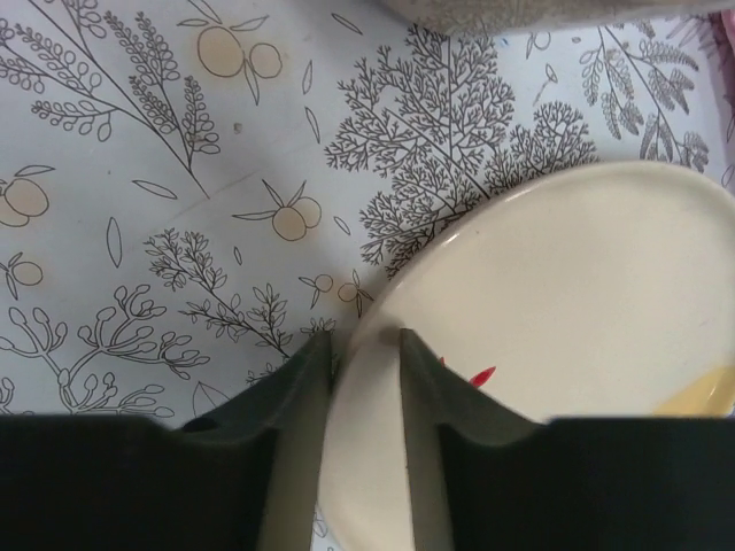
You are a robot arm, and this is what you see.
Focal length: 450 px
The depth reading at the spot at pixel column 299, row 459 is 8.0 cm.
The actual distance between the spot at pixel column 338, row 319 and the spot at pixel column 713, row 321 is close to 16.4 cm.
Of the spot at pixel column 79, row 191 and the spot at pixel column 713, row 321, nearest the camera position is the spot at pixel column 79, row 191.
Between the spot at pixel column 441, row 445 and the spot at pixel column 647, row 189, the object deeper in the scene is the spot at pixel column 647, row 189.
